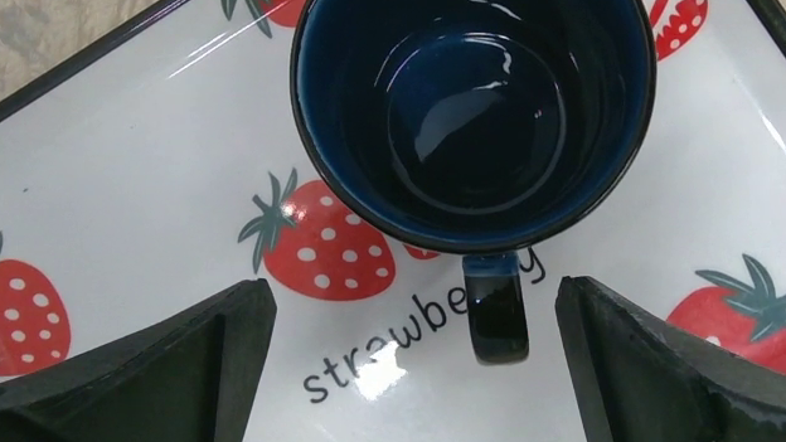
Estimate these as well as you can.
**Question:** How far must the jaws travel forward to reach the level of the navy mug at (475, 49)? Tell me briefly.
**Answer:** 9.3 centimeters more.

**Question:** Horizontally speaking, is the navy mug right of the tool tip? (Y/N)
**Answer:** Y.

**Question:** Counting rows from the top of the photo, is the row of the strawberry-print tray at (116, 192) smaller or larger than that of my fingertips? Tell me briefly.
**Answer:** The row number is smaller for the strawberry-print tray at (116, 192).

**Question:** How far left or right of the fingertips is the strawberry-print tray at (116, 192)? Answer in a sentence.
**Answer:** I'd say 12.8 centimeters left.

